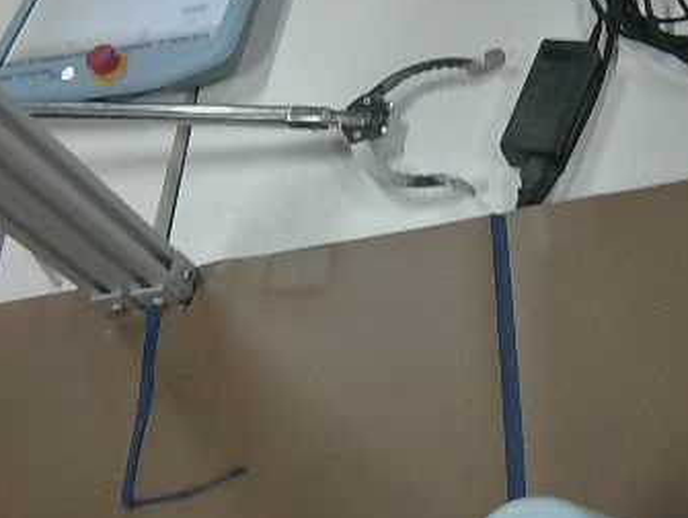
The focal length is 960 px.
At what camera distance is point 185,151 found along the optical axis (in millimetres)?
855

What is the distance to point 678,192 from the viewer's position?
54.4cm

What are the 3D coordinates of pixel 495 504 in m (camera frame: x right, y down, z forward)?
(0.080, 0.129, 0.501)

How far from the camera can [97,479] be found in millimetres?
616

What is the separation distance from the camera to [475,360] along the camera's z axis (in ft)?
1.795

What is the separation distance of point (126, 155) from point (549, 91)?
39.5 centimetres

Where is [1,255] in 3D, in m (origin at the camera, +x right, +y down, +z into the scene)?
(-0.297, -0.004, 0.877)

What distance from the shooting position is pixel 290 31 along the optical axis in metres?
0.881

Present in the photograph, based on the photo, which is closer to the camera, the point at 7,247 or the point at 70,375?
the point at 70,375

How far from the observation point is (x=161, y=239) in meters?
0.630

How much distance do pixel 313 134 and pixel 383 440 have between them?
13.06 inches

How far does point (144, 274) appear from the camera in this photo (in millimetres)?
630

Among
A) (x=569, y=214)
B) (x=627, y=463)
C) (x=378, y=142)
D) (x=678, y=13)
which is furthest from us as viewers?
(x=378, y=142)

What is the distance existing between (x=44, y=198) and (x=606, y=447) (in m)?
0.339

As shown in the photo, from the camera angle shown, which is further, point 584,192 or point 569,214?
point 584,192

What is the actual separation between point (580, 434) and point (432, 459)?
0.083 metres

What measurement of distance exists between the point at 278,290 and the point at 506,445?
192mm

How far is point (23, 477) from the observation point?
0.641 metres

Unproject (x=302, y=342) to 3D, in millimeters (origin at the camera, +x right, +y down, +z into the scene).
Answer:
(-25, 51, 604)

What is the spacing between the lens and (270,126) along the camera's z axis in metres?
0.797

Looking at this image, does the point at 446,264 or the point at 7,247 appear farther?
the point at 7,247

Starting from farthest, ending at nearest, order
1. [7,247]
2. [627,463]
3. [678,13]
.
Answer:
[7,247]
[678,13]
[627,463]

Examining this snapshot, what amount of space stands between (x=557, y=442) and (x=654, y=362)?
6.7cm
